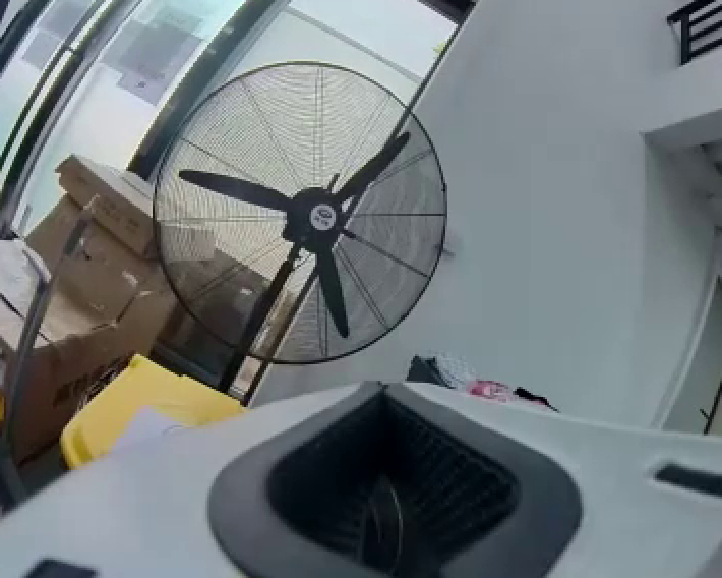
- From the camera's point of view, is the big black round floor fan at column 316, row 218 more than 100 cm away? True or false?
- False
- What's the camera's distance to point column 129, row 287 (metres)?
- Around 0.871 m.
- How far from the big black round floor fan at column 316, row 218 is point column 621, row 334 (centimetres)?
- Best guess: 167.2 cm.
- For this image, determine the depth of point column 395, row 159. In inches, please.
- The depth is 31.3 in.
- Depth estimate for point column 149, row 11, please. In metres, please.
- Maybe 1.140 m.
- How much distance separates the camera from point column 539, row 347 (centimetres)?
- About 127.3 cm from the camera.
